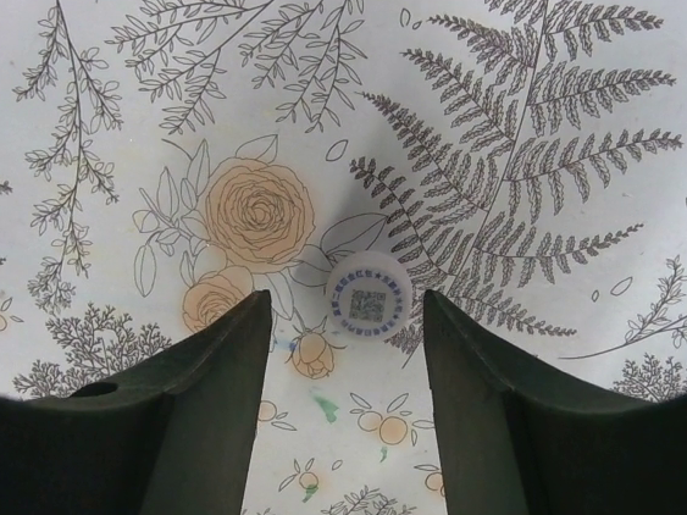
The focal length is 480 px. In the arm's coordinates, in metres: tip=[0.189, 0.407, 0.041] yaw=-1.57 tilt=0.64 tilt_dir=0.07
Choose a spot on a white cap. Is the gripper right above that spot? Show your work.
White cap: pixel (367, 287)
Spot straight below the gripper: (350, 279)
Offset right in the picture: about 0.006 m
Offset up in the picture: about -0.003 m
Picture right, in the arm's axes = (cos(yaw), sin(yaw)) = (cos(-1.57), sin(-1.57)) = (0.001, -1.000)
Picture up, in the arm's axes = (-sin(yaw), cos(yaw)) = (1.000, 0.001)
Move = offset right * picture right + offset up * picture up = 0.006 * (0.001, -1.000) + (-0.003) * (1.000, 0.001) = (-0.003, -0.006) m
New position = tip + move = (0.189, 0.407) + (-0.003, -0.006) = (0.186, 0.401) m
Distance to move = sqrt((-0.003)^2 + (-0.006)^2) = 0.007 m
Lined up (within 0.02 m)? 0.007 < 0.02, so yes
